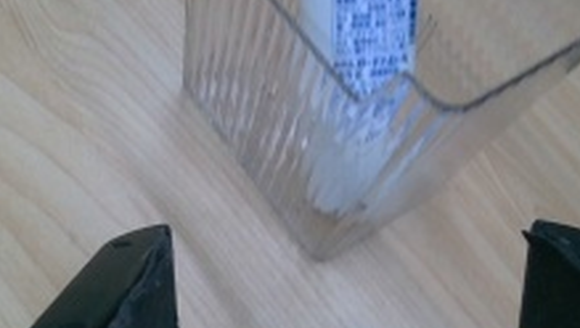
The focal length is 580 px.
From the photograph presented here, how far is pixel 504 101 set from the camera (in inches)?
5.74

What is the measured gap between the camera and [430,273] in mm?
231

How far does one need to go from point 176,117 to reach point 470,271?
0.452ft

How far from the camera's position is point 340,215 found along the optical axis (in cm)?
19.0

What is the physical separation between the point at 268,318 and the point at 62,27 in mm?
149

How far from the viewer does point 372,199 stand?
17.3 cm

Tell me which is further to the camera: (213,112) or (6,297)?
(213,112)

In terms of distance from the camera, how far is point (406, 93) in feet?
0.440

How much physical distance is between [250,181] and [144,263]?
0.482 feet

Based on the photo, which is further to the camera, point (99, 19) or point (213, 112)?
point (99, 19)

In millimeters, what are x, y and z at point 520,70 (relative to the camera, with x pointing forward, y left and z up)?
(208, -83, 33)

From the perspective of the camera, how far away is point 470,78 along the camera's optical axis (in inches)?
8.95

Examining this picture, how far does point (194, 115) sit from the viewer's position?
24.2 cm

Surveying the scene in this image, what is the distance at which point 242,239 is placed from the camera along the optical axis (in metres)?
0.218

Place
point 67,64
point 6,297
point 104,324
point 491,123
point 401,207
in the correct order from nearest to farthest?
point 104,324, point 491,123, point 6,297, point 401,207, point 67,64

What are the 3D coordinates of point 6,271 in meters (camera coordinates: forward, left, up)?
(0.191, 0.094, -0.036)

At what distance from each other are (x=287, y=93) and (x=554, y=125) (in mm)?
180

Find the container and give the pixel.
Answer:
(406, 62)
